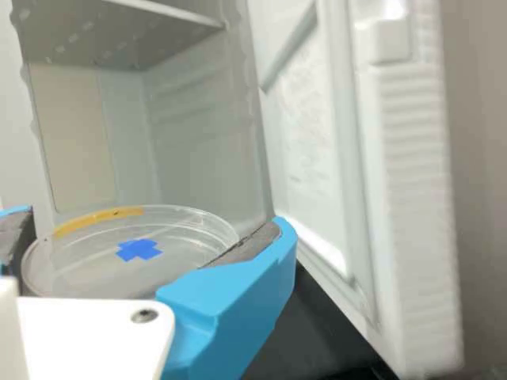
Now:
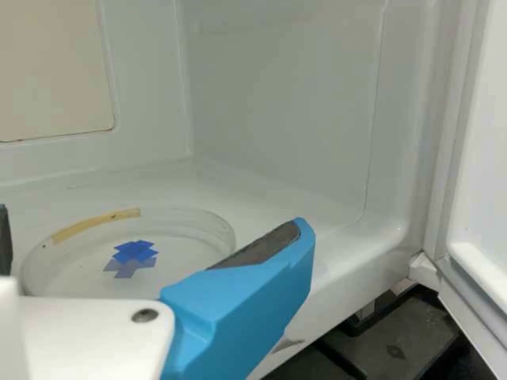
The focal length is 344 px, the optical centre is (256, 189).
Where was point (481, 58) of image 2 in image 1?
[266, 146]
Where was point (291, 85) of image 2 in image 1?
[213, 164]
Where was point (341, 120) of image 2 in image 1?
[235, 175]
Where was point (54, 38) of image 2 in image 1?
[90, 154]
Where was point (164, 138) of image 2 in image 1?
[147, 203]
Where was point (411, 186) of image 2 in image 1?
[263, 196]
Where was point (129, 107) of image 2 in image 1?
[127, 186]
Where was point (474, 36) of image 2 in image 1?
[264, 140]
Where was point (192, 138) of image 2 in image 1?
[164, 201]
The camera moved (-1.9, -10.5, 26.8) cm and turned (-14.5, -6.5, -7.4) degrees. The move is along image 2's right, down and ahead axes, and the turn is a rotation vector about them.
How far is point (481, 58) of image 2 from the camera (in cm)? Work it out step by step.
In image 1: (266, 146)
Lens distortion: small
Without the rotation = (266, 146) rotated by (14.5, 6.5, 7.4) degrees = (319, 56)
Shift in x = 319 − 481 = -162 px
Pixels from centre = 319 − 256 = 63 px
Depth = (focal length × move right − pixels from centre × move ahead) / shift = (344 × (-1.9) − 63 × 26.8) / (-162) = (-653.6 − 1688.4) / (-162) = -2342 / (-162) = 14.5 cm
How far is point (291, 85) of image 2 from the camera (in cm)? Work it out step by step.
In image 1: (213, 164)
Lens distortion: small
Without the rotation = (213, 164) rotated by (14.5, 6.5, 7.4) degrees = (261, 70)
Shift in x = 261 − 291 = -30 px
Pixels from centre = 261 − 256 = 5 px
Depth = (focal length × move right − pixels from centre × move ahead) / shift = (344 × (-1.9) − 5 × 26.8) / (-30) = (-653.6 − 134) / (-30) = -787.6 / (-30) = 26.3 cm
